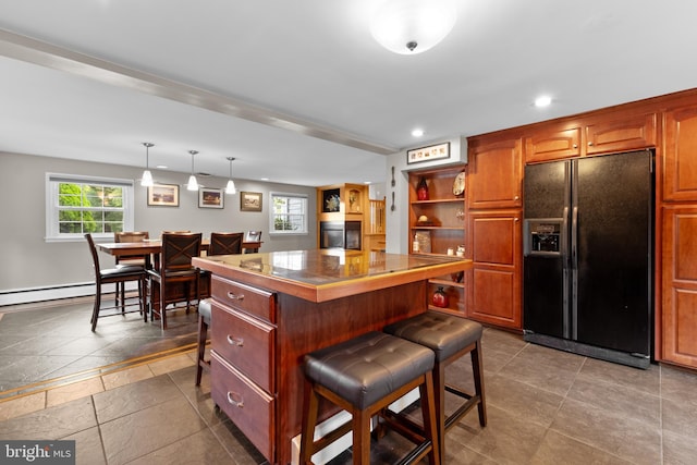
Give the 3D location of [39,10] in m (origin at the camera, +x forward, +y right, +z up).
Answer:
(1.55, -1.57, 1.13)

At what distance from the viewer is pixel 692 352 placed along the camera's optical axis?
2.46 metres

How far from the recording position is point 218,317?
174cm

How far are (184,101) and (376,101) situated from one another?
5.21ft

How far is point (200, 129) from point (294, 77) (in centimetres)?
169

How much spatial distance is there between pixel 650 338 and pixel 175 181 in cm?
711

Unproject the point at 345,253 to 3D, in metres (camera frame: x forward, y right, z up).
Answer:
(2.29, -0.02, -0.16)

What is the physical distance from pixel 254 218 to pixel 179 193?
1.68m

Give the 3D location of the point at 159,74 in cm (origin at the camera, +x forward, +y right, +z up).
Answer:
(221, -137, 114)

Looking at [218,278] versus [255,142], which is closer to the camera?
[218,278]

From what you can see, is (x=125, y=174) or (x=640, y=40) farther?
(x=125, y=174)

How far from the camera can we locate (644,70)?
2.14 m

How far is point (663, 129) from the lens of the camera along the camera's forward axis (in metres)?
2.56

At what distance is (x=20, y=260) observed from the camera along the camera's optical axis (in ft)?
15.0

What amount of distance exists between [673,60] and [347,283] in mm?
2669

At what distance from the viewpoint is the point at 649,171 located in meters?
2.47

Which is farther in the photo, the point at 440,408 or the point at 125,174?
the point at 125,174

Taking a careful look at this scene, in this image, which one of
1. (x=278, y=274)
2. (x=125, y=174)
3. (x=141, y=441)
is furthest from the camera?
(x=125, y=174)

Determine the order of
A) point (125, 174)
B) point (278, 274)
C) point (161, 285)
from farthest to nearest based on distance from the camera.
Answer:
point (125, 174) > point (161, 285) > point (278, 274)

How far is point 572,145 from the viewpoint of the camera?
9.84 feet

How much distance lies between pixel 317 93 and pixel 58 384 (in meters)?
2.95

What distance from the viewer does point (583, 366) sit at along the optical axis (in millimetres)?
2613

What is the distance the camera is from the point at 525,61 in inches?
80.6
